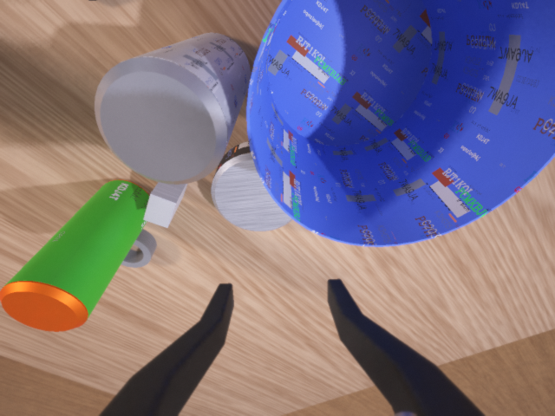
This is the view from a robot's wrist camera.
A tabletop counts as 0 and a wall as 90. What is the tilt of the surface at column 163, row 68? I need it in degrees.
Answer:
~45°.
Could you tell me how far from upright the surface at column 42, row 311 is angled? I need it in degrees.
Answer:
~90°.
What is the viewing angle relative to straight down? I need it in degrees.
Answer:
~36°.
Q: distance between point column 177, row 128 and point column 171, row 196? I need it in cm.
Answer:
~14 cm.
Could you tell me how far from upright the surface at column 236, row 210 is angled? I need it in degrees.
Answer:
~90°.
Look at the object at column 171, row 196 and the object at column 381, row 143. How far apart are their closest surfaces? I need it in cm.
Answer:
~10 cm.
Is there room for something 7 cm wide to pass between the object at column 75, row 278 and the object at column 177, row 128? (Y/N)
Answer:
Y.
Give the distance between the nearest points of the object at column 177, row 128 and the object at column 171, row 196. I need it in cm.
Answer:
~7 cm.
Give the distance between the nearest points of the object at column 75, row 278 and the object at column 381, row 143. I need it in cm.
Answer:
~15 cm.
